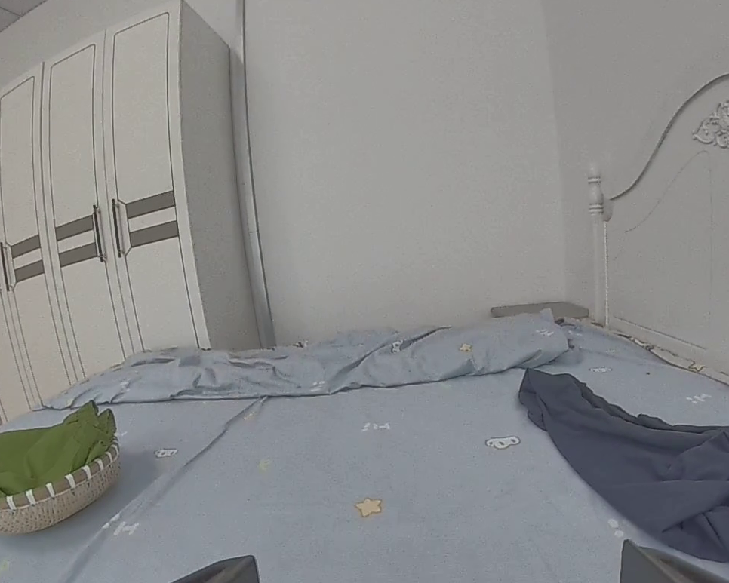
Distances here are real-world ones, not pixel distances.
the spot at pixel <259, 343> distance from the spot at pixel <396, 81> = 1.5 m
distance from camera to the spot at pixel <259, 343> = 2.0 m
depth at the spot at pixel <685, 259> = 0.8 m
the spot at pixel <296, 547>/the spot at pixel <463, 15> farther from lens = the spot at pixel <463, 15>
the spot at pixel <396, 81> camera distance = 1.9 m
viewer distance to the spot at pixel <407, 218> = 1.9 m
